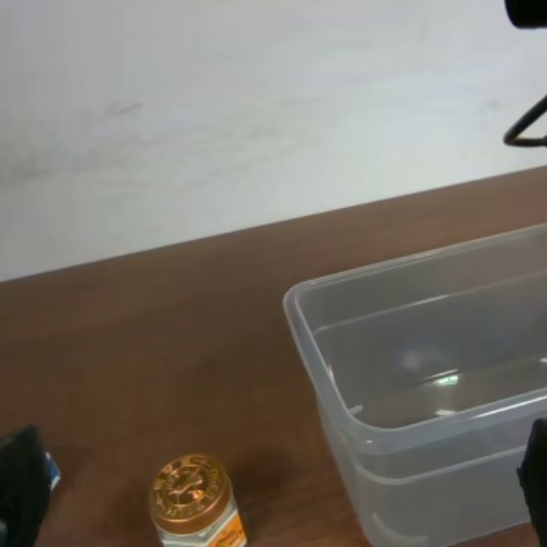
Prompt: Relative to the hand, does the jar near (195, 517) fall on the left or right?
Response: left

Prompt: How long is a straight line from the fingertips to the container near (462, 341)? A rough figure will do.
Response: approx. 27 centimeters

Prompt: Quick check: fingertips to the jar near (195, 517), along the approach axis, how far? A rough figure will do.
Response: approx. 8 centimeters

Prompt: Robot, how far up or down in your own frame do you need to shift to line up with the jar near (195, 517)? A rough figure will do.
Response: 13 centimeters down

